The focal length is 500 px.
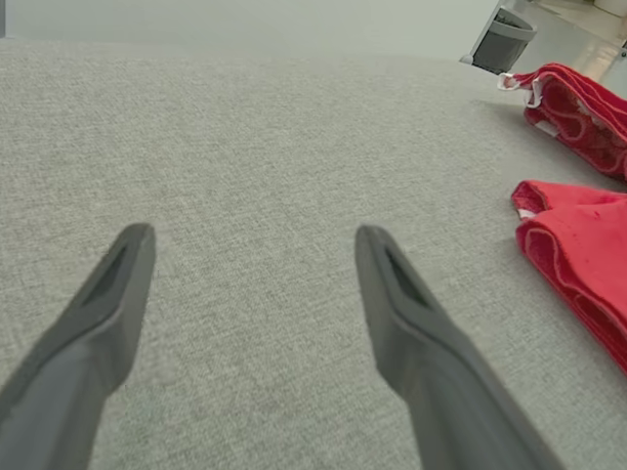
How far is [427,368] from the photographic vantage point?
0.077 meters

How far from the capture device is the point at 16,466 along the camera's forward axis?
5.6 cm

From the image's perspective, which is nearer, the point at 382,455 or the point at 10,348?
the point at 10,348

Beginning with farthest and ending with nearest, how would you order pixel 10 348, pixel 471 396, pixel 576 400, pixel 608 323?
pixel 608 323 > pixel 576 400 > pixel 10 348 > pixel 471 396

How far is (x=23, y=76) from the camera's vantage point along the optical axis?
0.766 feet

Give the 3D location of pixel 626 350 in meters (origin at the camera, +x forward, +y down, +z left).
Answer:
(0.232, 0.049, -0.132)

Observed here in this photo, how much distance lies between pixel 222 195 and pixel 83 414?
0.495ft

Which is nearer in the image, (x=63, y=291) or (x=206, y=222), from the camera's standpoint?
(x=63, y=291)

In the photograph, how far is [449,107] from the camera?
415 millimetres

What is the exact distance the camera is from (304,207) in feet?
0.744

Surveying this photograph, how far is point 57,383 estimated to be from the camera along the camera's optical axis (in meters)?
0.065

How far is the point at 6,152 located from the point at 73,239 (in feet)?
0.186

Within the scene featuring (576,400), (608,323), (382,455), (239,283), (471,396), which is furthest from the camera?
(608,323)

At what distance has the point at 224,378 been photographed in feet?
0.493

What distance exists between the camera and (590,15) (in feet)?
13.224

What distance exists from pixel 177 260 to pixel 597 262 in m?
0.200

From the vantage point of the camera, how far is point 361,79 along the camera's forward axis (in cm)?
40.2

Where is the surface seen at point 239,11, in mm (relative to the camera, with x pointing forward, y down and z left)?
(698, -323, 106)

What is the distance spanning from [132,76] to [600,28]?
4425mm

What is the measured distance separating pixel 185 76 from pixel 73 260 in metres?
0.174

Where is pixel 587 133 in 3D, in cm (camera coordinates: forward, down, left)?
(41.3, -7.9, -21.0)

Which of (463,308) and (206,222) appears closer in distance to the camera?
(206,222)

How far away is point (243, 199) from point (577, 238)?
16.5cm
